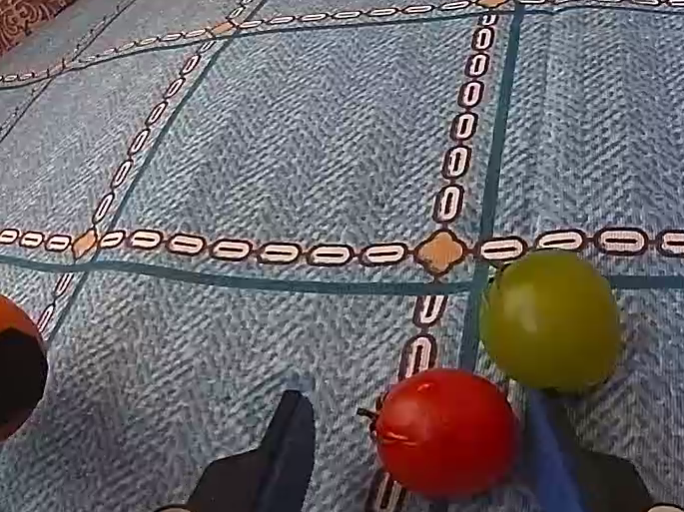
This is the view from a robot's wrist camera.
### Scanning this image left to right, as in English, would you reach the green fruit seen at (550,316) before or after the centre?
After

### Cropping in from just one edge, from which edge, top or bottom, would the red fruit seen at (444,429) survive longer than the green fruit seen at (550,316)?
Top

### If the frame were rotated by one half-turn, where would the red fruit seen at (444,429) sit relative to the green fruit seen at (550,316), right or left?
Right

